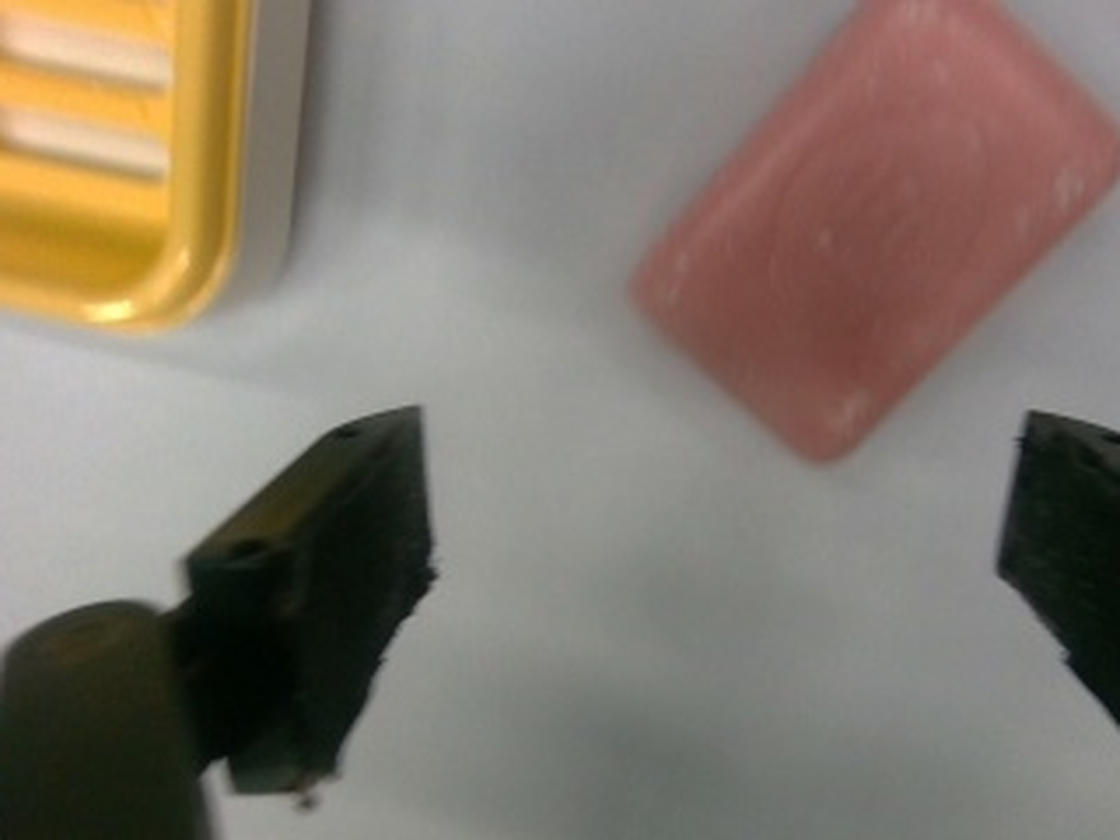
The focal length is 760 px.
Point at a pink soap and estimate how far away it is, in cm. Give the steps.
Pixel: (880, 218)
Endpoints: (710, 372), (1037, 46)
Apparent span = sqrt((1037 - 710)**2 + (372 - 46)**2) = 462 px
Actual span ~ 7.4 cm
Depth = focal length * actual span / apparent span = 760 * 7.4 / 462 = 12.2 cm
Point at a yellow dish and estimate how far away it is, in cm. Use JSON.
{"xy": [75, 159], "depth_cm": 15.3}
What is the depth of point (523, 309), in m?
0.166
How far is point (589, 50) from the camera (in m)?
0.152
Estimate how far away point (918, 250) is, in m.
0.129
